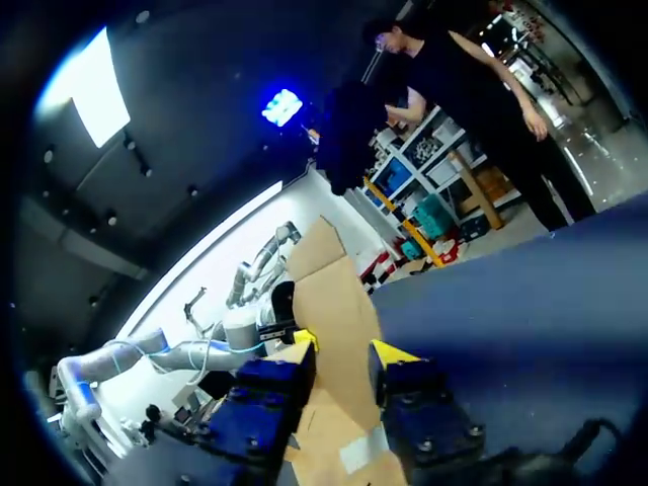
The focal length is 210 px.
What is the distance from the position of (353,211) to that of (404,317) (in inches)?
133.17

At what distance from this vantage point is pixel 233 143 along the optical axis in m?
2.535

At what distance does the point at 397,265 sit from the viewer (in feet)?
11.935

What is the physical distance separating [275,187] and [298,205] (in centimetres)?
53.5

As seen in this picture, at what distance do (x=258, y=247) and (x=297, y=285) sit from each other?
3.162m

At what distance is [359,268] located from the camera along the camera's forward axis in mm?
1464

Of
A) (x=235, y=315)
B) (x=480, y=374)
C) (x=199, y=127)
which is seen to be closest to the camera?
(x=480, y=374)

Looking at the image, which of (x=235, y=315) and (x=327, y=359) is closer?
(x=327, y=359)

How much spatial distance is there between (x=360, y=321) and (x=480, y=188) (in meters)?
2.363

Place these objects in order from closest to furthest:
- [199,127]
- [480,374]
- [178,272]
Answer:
[480,374]
[199,127]
[178,272]

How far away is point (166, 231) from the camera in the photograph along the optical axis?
2.603m

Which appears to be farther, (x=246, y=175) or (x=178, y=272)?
(x=246, y=175)

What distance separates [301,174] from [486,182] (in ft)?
10.150

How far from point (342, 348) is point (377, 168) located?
3354 millimetres

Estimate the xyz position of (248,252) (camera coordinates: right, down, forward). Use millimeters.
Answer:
(-1425, -114, 3143)

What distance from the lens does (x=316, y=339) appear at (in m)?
0.267

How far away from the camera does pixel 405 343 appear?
387 millimetres

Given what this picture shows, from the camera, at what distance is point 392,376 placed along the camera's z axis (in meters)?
0.072

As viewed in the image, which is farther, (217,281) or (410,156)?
(217,281)

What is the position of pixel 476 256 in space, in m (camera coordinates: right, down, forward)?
(1.399, -0.032, 1.836)

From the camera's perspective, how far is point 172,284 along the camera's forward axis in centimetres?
263.8

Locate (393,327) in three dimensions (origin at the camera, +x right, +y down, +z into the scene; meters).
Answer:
(0.132, 0.164, 0.484)

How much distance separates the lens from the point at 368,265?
1459 mm
